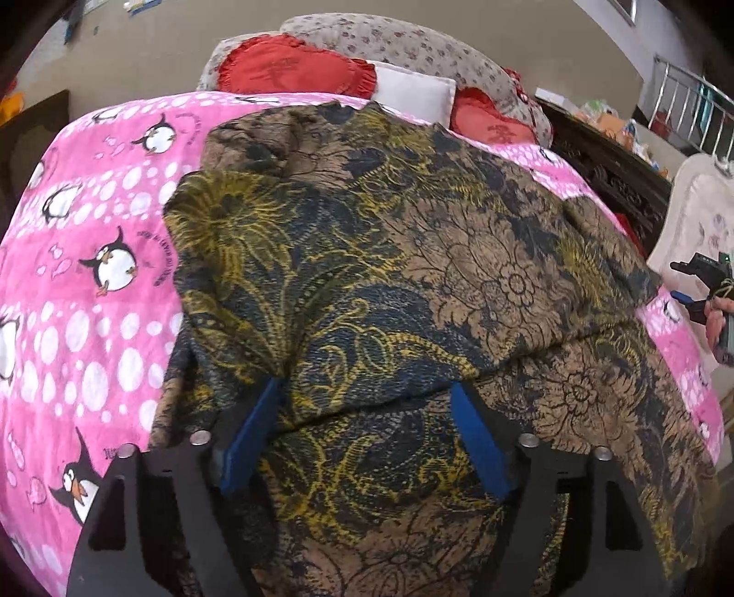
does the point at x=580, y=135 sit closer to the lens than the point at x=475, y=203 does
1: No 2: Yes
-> 1
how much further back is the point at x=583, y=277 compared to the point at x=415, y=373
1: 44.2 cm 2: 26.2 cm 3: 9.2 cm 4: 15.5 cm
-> 3
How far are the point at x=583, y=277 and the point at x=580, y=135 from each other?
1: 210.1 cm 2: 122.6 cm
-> 2
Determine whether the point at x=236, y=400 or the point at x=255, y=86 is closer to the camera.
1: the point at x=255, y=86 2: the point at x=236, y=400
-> 2
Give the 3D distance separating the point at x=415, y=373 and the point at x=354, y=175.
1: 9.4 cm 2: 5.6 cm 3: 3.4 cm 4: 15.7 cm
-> 4
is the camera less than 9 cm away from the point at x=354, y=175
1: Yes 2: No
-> 2
